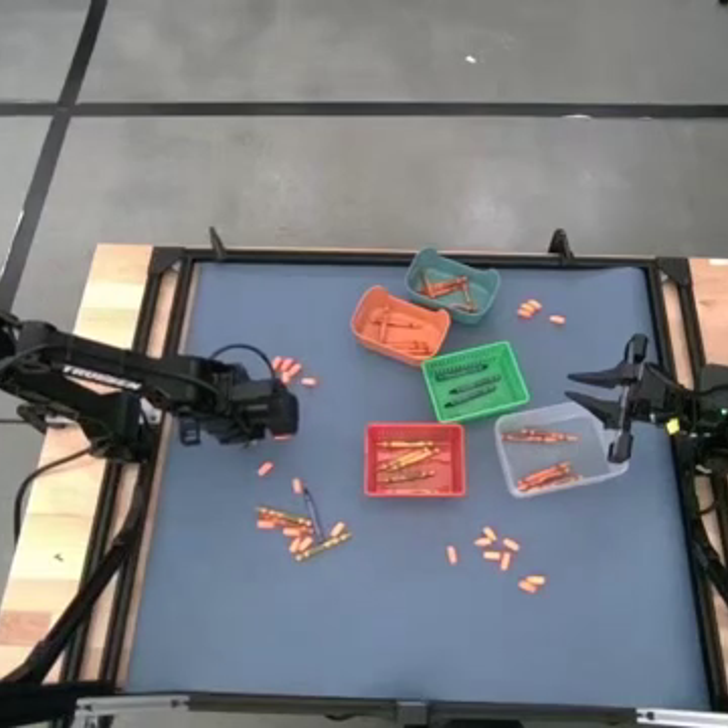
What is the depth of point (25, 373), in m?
0.716
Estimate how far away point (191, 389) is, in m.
0.810
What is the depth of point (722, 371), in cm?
81.1
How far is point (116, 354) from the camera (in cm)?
76.0
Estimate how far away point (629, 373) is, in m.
0.902
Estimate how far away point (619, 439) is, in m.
0.861
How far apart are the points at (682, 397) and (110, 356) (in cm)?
73.6
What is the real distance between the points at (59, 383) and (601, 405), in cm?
72.0
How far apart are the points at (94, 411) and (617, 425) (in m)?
0.718
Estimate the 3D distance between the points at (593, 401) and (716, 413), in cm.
15.7
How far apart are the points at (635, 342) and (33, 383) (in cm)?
78.8
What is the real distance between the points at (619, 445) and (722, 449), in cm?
17.2
